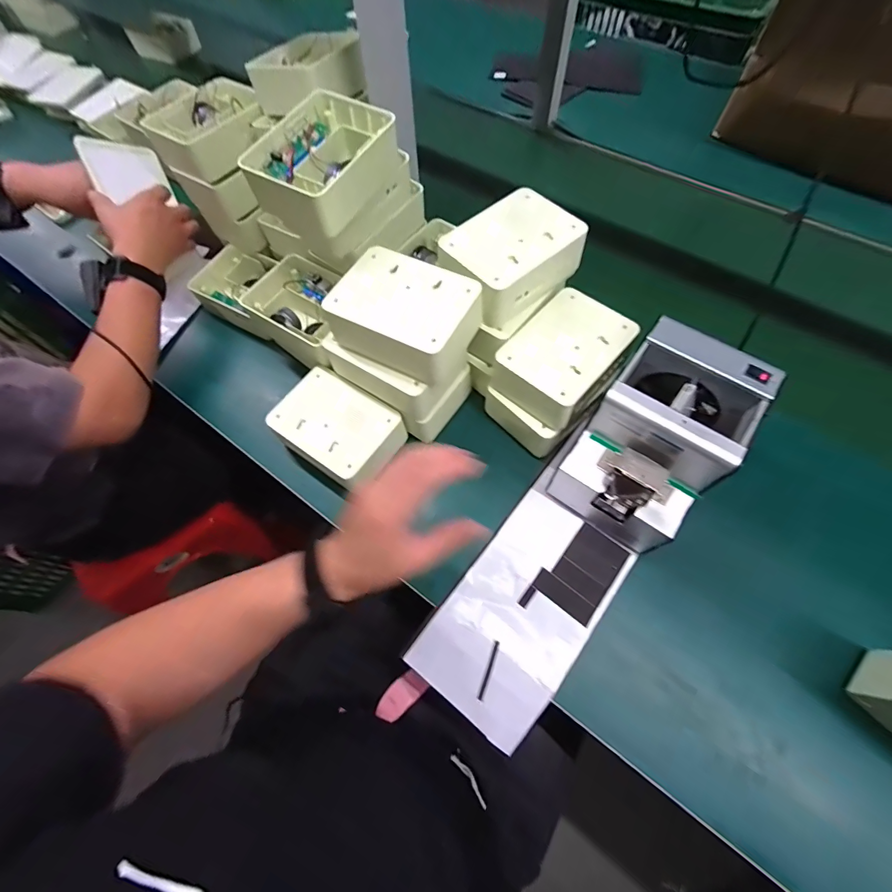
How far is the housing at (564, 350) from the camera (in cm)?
46.6
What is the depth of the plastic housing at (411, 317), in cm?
44.0
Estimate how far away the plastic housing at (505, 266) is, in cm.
46.1
